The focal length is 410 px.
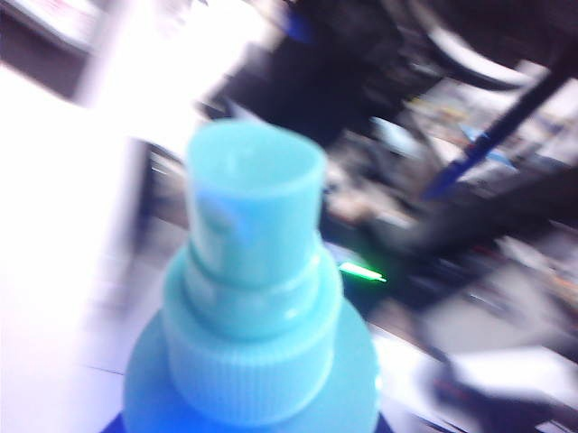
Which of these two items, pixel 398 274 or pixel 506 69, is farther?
pixel 398 274

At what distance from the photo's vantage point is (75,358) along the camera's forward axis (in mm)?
249

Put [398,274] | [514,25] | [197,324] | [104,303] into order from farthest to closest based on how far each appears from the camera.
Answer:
[398,274], [104,303], [514,25], [197,324]

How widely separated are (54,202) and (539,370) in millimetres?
638

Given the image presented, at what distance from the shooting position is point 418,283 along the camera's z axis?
33.8cm

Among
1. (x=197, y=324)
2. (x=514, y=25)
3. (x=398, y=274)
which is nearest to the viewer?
(x=197, y=324)

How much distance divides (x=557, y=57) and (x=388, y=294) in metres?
0.204

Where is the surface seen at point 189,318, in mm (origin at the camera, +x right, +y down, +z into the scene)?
(-17, 16, 64)

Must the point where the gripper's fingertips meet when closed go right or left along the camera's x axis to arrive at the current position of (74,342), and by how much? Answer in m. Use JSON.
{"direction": "left", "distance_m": 0.128}

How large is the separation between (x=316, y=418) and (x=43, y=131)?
0.354m

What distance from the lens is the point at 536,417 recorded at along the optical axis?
53.0cm

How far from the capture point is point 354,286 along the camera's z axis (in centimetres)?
34.2

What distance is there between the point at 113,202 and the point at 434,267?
274 mm

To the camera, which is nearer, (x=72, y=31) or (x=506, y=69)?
(x=506, y=69)

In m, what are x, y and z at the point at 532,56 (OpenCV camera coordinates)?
(0.109, -0.074, 0.190)

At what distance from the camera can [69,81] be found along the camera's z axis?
38.5 cm

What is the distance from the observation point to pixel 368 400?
0.072 meters

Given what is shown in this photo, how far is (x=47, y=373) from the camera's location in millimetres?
233

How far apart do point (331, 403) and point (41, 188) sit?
0.306 m

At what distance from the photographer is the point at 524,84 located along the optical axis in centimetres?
20.4

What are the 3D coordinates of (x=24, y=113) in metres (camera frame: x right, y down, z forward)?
(-0.219, -0.084, 0.331)

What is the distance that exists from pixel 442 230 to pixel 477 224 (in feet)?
0.093

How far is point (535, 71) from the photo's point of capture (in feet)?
0.648

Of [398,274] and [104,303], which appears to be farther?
[398,274]

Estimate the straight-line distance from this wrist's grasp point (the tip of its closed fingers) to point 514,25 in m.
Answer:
0.178

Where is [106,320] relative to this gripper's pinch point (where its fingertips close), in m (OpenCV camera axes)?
(-0.119, 0.032, 0.183)

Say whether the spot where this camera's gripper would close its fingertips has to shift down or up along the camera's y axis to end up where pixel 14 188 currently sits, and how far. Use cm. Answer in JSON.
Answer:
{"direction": "up", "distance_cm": 5.8}
